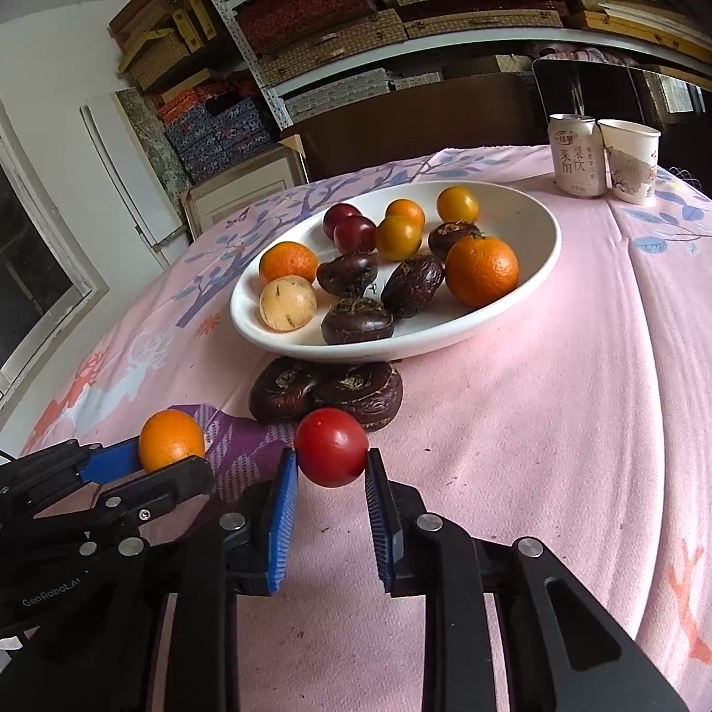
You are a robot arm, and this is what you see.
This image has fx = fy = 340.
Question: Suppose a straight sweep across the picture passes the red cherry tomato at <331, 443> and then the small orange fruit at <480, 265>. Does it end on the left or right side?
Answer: Right.

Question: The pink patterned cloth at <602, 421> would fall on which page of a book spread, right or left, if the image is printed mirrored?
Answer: Left.

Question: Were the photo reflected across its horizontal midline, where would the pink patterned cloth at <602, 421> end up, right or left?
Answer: Right.

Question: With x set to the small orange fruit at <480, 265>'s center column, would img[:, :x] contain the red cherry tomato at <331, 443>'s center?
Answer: Yes.

